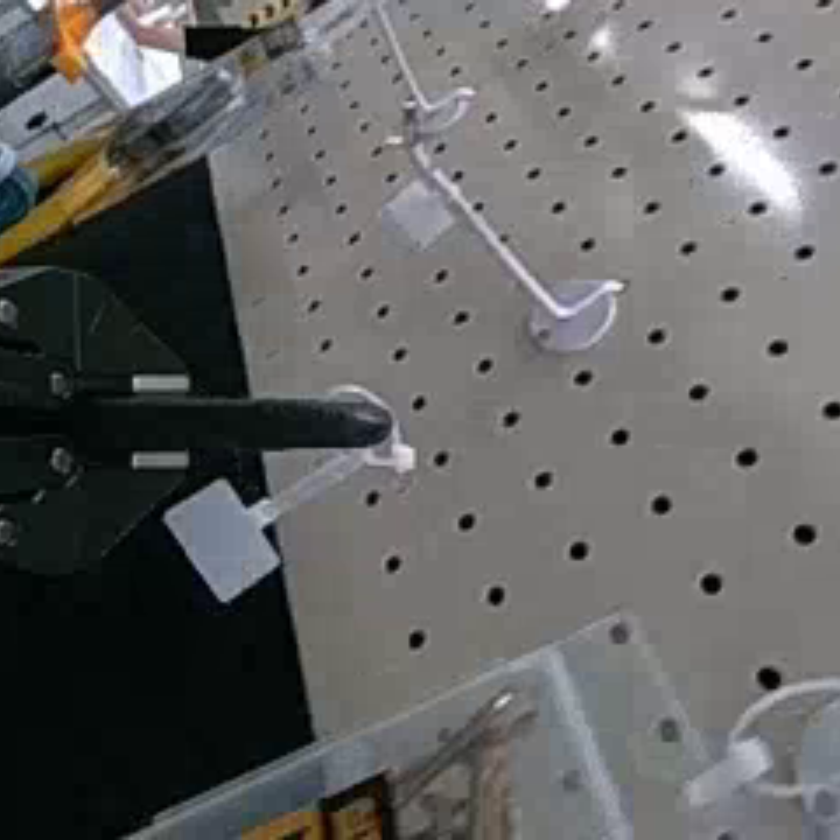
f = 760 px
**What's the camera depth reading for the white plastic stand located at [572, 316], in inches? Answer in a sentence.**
From where the picture was taken, the white plastic stand located at [572, 316] is about 11.1 inches away.

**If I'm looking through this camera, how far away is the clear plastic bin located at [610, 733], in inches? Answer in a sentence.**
Measured from the camera, the clear plastic bin located at [610, 733] is 8.1 inches away.

